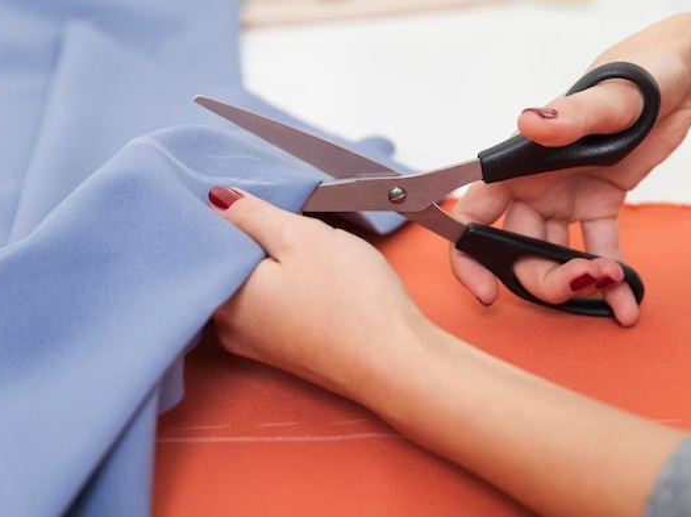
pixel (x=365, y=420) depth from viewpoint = 60.4 cm
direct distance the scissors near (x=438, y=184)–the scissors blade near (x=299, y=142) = 6.9 cm
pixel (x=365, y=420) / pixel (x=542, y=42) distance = 41.7 cm
